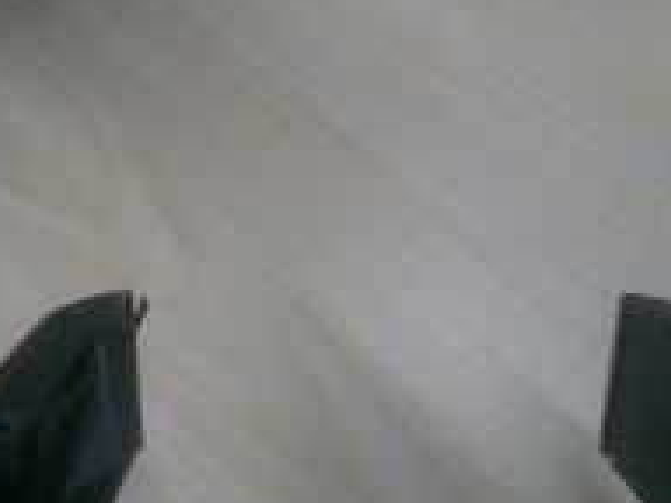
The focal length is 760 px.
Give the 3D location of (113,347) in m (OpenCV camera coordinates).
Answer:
(-0.025, 0.011, 0.085)

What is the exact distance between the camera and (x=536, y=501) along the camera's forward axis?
121mm

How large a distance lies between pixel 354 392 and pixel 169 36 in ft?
0.33

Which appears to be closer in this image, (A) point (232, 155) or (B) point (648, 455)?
(B) point (648, 455)

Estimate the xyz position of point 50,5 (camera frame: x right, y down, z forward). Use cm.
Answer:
(-7.4, -6.3, 19.6)

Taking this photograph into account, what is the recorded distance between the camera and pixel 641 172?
0.476ft

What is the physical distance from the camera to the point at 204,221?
15.6 cm

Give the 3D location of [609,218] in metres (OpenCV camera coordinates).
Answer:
(0.050, -0.006, 0.142)

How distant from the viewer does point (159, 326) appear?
14.6 cm

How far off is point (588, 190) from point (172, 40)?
101 mm

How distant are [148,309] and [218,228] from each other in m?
0.02

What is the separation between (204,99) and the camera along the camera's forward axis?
0.17 m

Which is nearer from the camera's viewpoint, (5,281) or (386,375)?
(386,375)

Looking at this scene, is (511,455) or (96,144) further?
(96,144)

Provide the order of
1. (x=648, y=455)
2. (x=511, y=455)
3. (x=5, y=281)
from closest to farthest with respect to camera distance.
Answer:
(x=648, y=455)
(x=511, y=455)
(x=5, y=281)

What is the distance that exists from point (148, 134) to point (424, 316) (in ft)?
0.25

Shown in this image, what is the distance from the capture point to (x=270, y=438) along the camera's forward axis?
0.13 metres

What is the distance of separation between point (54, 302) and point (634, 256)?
11.2cm

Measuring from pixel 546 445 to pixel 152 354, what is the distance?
73 millimetres

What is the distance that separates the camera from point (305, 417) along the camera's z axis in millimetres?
133

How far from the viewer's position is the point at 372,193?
152 millimetres

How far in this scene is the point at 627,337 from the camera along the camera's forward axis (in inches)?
3.70

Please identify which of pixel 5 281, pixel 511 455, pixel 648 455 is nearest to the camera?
pixel 648 455
